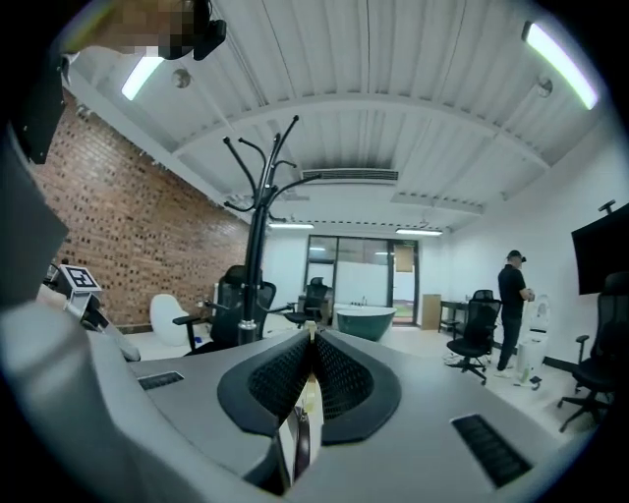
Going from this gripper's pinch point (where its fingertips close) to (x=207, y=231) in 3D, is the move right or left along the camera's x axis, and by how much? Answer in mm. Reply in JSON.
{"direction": "left", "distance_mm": 2872}

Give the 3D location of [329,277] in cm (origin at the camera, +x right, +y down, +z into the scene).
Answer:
(94.4, 111.6, 669.9)

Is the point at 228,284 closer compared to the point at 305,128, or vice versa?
the point at 228,284

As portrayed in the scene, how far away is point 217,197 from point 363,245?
6207 millimetres

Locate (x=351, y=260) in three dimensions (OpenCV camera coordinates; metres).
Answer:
(1.964, 0.350, 6.723)

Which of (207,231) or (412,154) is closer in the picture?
(412,154)

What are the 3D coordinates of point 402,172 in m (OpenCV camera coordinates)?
(2.202, -1.915, 2.892)

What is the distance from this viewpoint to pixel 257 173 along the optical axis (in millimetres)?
3503

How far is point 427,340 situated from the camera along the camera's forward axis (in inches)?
144.39

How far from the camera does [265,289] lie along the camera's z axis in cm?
146.4

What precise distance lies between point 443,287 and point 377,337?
3.808 meters

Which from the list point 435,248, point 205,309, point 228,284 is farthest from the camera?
point 435,248

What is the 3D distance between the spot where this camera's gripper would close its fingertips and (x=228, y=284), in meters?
1.566

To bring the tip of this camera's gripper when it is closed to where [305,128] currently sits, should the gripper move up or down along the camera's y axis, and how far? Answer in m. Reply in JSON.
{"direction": "up", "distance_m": 2.337}

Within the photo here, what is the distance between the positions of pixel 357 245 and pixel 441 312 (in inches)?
187.35

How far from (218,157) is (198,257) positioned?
2584 millimetres

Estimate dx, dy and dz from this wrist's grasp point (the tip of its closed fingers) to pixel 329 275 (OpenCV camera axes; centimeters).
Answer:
(95.4, 97.5, 662.0)

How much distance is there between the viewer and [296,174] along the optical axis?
11.602 ft

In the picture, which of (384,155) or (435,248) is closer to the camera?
(384,155)

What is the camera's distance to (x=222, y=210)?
4240mm

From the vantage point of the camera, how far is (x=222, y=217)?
13.992 ft

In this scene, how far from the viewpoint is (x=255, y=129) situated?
2.224 metres

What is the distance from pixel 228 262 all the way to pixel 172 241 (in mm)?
2130

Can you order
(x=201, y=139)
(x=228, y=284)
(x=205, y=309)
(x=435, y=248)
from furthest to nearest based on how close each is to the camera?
(x=435, y=248)
(x=205, y=309)
(x=201, y=139)
(x=228, y=284)

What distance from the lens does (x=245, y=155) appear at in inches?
113.07

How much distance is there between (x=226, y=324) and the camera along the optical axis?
1.299 m

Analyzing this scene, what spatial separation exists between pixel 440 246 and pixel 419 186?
400.6 centimetres
